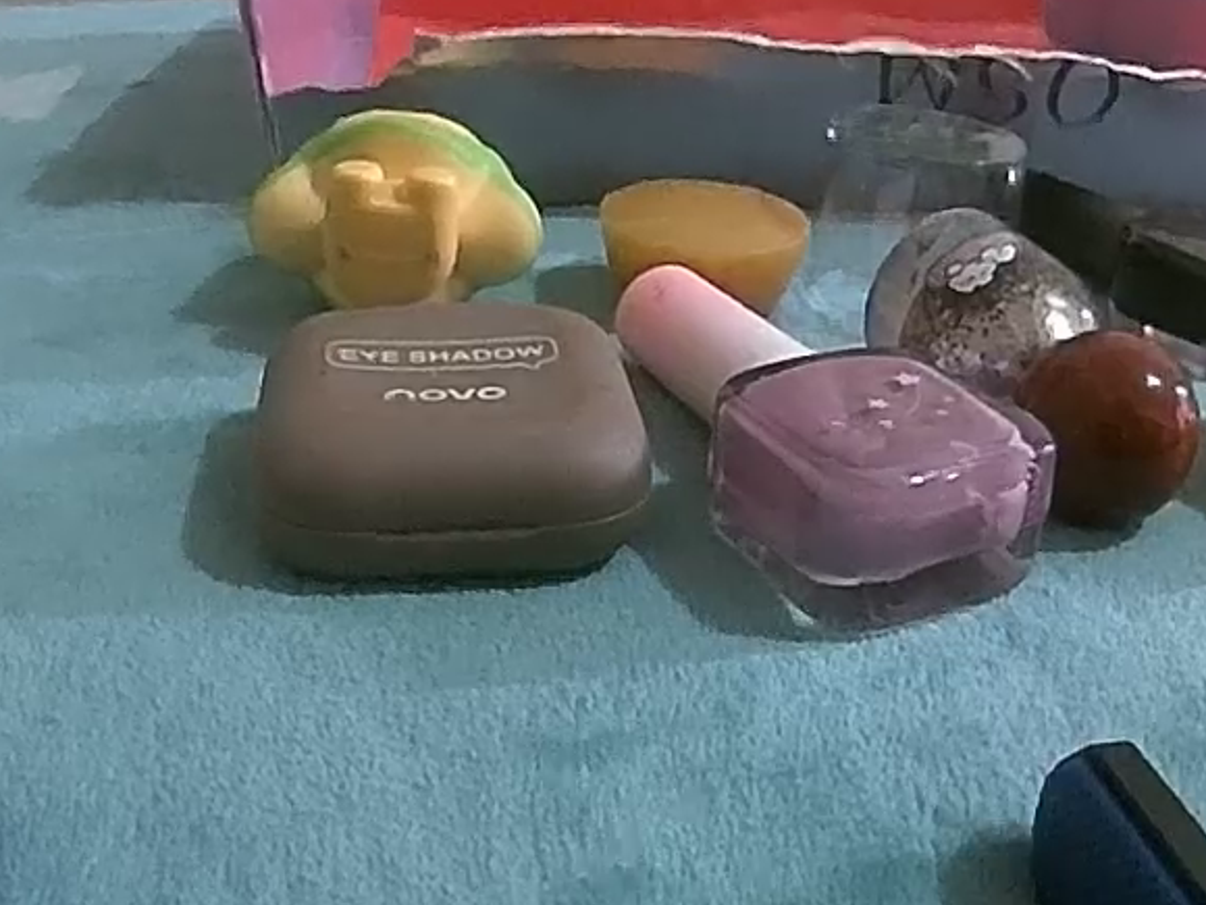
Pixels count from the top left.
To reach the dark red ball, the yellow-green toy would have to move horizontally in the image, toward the right.
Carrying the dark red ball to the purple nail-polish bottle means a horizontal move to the left in the frame.
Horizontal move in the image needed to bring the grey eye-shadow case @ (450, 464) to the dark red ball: right.
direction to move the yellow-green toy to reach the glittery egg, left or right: right
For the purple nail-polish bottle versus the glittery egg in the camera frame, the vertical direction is down.
